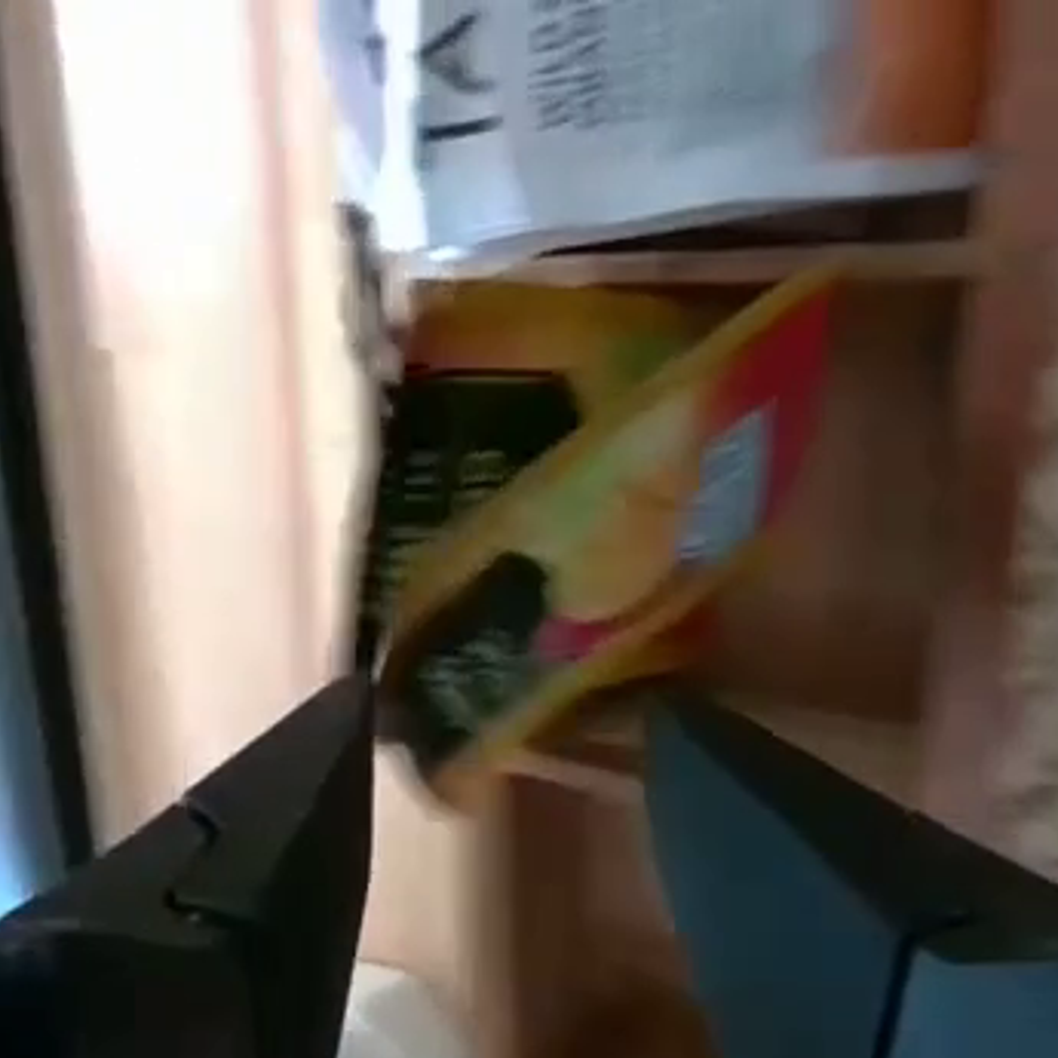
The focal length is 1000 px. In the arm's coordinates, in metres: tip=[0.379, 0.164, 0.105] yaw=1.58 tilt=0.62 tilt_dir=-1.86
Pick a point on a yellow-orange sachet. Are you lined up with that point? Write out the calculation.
Yellow-orange sachet: pixel (599, 553)
Where the gripper would land if lowered vertically: (621, 680)
Gap right in the picture ≈ -0.002 m
Gap up in the picture ≈ 0.017 m
Picture right, in the arm's axes = (cos(yaw), sin(yaw)) = (cos(1.58), sin(1.58)) = (-0.009, 1.000)
Picture up, in the arm's axes = (-sin(yaw), cos(yaw)) = (-1.000, -0.009)
Move = gap right × picture right + gap up × picture up = -0.002 × (-0.009, 1.000) + 0.017 × (-1.000, -0.009) = (-0.017, -0.002) m
New position = tip + move = (0.379, 0.164) + (-0.017, -0.002) = (0.362, 0.162) m
Length of the move = √((-0.017)² + (-0.002)²) = 0.017 m
Lined up (within 0.02 m)? 0.017 < 0.02, so yes
